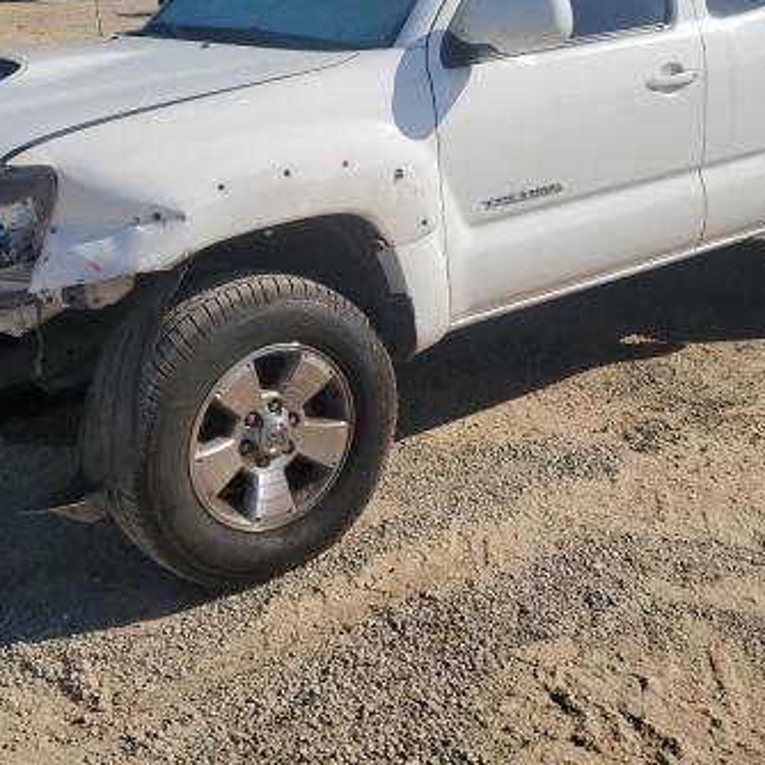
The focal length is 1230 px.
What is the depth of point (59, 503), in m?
3.14
